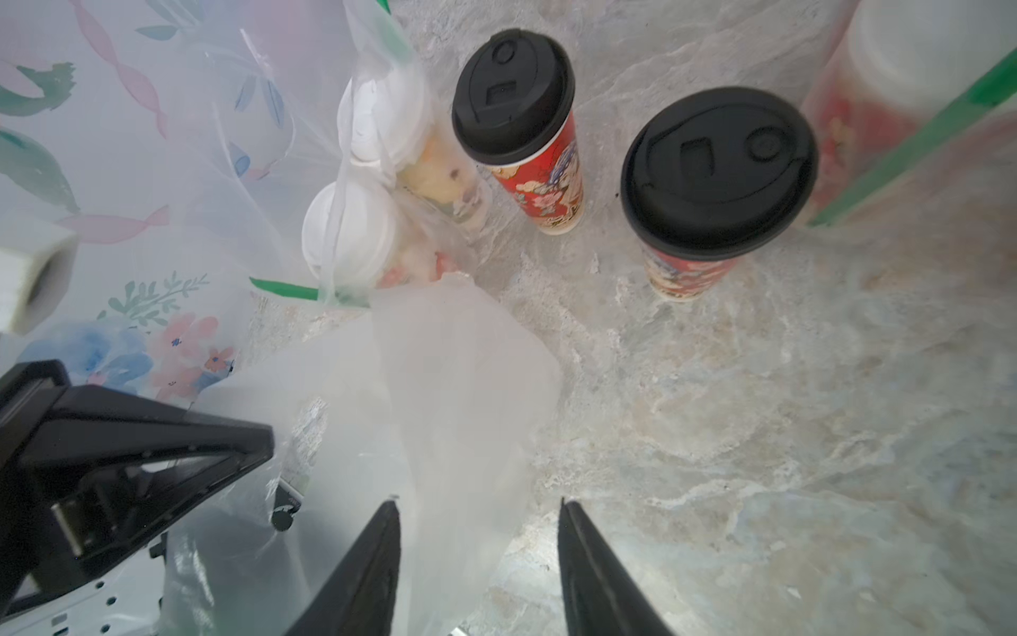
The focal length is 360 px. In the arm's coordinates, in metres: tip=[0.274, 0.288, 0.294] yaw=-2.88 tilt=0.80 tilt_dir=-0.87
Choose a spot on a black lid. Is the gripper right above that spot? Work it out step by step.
Black lid: pixel (718, 170)
Spot straight below the gripper: (603, 443)
Offset right in the picture ≈ 0.084 m
Offset up in the picture ≈ 0.137 m
Picture right, in the arm's axes = (cos(yaw), sin(yaw)) = (cos(-2.88), sin(-2.88)) = (-0.966, -0.259)
Picture up, in the arm's axes = (-sin(yaw), cos(yaw)) = (0.259, -0.966)
Move = offset right × picture right + offset up × picture up = 0.084 × (-0.966, -0.259) + 0.137 × (0.259, -0.966) = (-0.046, -0.154) m
Target = tip + move = (0.274, 0.288) + (-0.046, -0.154) = (0.228, 0.134) m
Distance to move = √((-0.046)² + (-0.154)²) = 0.161 m
Lined up (within 0.02 m)? 0.161 ≥ 0.02, so no
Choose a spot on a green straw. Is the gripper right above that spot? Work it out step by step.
Green straw: pixel (895, 164)
Spot straight below the gripper: (603, 443)
Offset right in the picture ≈ 0.173 m
Offset up in the picture ≈ 0.148 m
Picture right, in the arm's axes = (cos(yaw), sin(yaw)) = (cos(-2.88), sin(-2.88)) = (-0.966, -0.259)
Picture up, in the arm's axes = (-sin(yaw), cos(yaw)) = (0.259, -0.966)
Move = offset right × picture right + offset up × picture up = 0.173 × (-0.966, -0.259) + 0.148 × (0.259, -0.966) = (-0.129, -0.188) m
Target = tip + move = (0.274, 0.288) + (-0.129, -0.188) = (0.145, 0.100) m
Distance to move = √((-0.129)² + (-0.188)²) = 0.228 m
Lined up (within 0.02 m)? 0.228 ≥ 0.02, so no
